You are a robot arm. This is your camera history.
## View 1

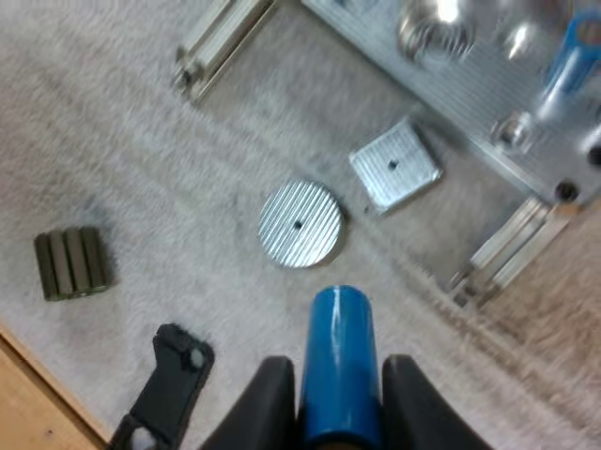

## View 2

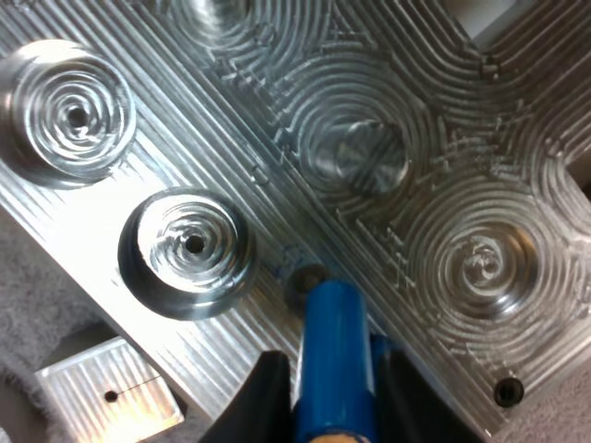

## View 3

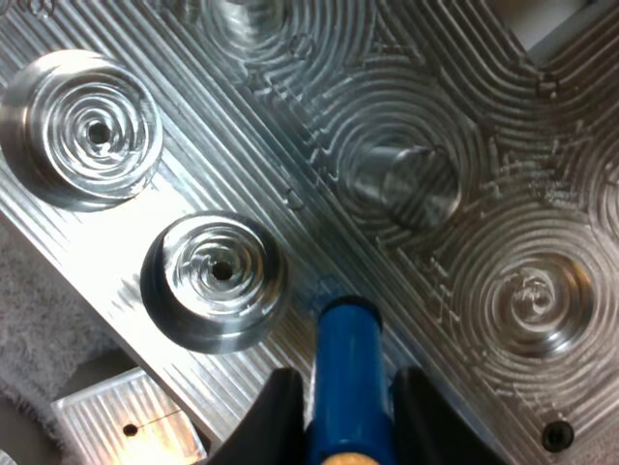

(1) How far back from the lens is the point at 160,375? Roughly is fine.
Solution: 17 cm
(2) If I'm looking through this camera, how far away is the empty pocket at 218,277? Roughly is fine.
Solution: 17 cm
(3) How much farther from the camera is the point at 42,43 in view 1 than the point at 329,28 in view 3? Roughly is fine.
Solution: 26 cm
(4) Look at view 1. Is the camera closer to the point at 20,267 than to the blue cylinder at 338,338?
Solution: no
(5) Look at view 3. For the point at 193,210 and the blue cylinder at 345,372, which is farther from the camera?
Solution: the point at 193,210
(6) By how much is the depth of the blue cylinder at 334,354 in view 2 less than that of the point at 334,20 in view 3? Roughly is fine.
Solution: 3 cm
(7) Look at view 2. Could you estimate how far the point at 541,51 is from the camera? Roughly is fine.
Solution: 17 cm
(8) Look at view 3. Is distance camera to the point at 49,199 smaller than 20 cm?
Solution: yes
